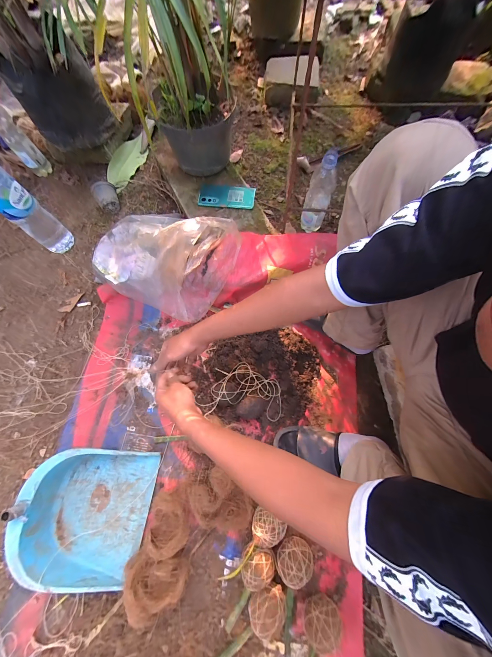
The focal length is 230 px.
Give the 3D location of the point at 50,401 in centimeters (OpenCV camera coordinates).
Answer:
(-50.8, 18.9, 60.8)

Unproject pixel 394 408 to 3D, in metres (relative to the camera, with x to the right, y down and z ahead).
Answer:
(0.365, 0.197, 0.575)

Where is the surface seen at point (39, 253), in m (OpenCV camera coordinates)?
(-0.662, -0.239, 0.748)

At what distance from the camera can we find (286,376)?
610 millimetres

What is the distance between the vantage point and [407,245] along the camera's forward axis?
25.1 cm

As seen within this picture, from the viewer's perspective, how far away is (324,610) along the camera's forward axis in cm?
43.2

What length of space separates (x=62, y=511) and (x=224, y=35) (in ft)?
5.911

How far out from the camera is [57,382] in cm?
62.3

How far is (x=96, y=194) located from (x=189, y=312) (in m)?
0.511

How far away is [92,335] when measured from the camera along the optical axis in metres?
0.664

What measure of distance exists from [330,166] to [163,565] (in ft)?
2.984

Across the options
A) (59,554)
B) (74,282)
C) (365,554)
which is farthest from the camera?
(74,282)

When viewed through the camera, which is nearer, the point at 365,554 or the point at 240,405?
the point at 365,554

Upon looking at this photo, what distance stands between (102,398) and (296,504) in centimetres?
54.9

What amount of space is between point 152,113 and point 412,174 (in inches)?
25.33

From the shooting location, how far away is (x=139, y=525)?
511 millimetres

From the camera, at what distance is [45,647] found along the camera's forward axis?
454 millimetres

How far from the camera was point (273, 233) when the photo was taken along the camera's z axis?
2.134 ft

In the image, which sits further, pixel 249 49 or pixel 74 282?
pixel 249 49

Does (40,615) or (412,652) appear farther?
(40,615)

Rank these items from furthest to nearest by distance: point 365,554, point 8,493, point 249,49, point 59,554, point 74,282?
point 249,49
point 74,282
point 8,493
point 59,554
point 365,554

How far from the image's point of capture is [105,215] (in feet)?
2.518

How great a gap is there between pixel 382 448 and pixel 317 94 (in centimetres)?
126.0
